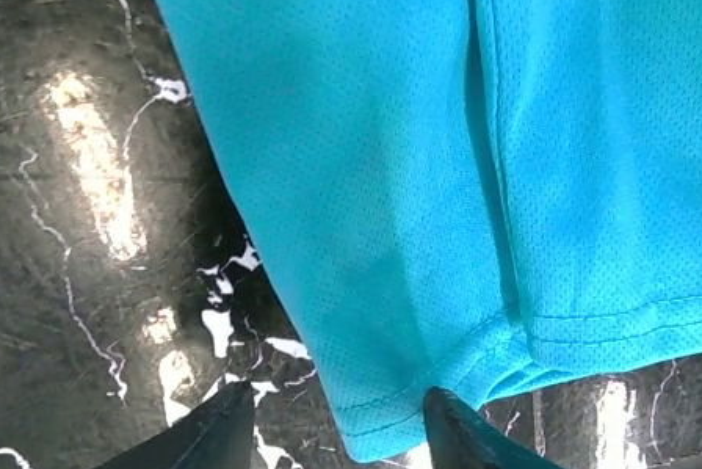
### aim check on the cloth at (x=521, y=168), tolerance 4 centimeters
no

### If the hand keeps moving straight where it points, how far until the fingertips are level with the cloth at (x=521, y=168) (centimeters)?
approx. 3.1 centimeters

